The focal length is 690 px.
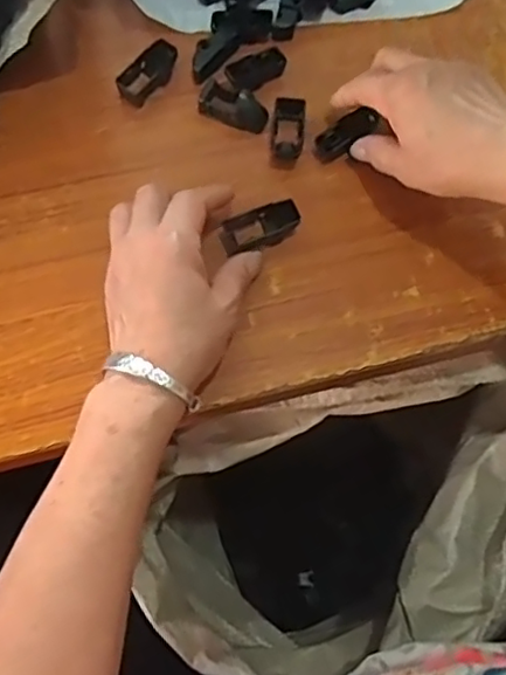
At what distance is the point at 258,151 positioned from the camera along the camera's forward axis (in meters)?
0.494

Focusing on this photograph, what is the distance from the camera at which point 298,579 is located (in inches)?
34.16

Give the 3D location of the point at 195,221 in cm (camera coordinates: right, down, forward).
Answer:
(-3.4, -6.9, 40.8)

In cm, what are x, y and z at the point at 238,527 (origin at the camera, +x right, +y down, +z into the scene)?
(-1.7, 23.3, 86.5)

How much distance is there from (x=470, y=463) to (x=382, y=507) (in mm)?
396

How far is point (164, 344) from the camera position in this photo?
1.251 feet

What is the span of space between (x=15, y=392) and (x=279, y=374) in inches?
6.53

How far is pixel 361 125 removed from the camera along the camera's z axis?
471 mm

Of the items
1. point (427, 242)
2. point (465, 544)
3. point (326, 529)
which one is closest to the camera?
point (427, 242)

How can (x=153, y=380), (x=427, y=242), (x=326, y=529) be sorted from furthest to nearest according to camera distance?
(x=326, y=529) > (x=427, y=242) > (x=153, y=380)

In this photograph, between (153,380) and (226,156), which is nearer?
(153,380)

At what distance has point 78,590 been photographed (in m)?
0.333

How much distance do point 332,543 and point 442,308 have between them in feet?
1.776

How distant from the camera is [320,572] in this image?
887 mm

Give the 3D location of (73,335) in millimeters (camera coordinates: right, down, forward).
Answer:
(-117, -2, 448)

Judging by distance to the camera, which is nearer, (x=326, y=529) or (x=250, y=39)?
(x=250, y=39)

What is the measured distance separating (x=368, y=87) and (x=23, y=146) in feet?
0.816

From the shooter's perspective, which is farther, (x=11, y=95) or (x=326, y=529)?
(x=326, y=529)

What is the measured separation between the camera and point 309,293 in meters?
0.457

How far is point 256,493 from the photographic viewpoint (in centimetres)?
89.5

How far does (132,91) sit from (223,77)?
0.225 ft

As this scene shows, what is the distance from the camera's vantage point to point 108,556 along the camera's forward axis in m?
0.346

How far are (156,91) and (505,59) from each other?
270 millimetres
